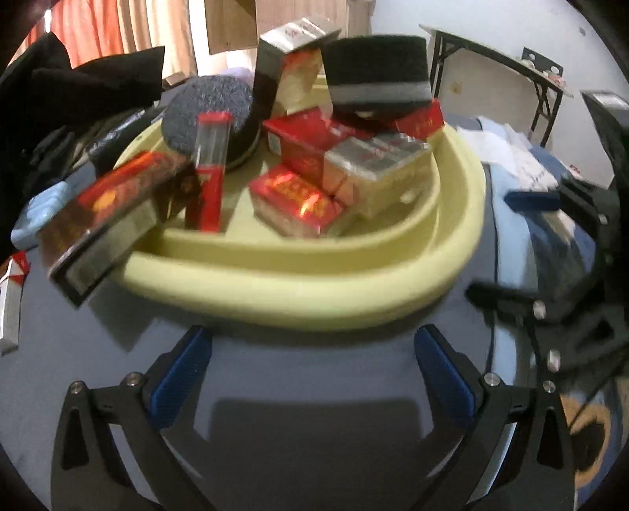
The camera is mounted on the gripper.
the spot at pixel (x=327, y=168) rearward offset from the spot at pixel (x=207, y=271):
1.2 inches
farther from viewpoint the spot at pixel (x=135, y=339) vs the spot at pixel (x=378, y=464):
The spot at pixel (x=135, y=339)
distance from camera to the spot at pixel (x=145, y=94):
8.3 inches
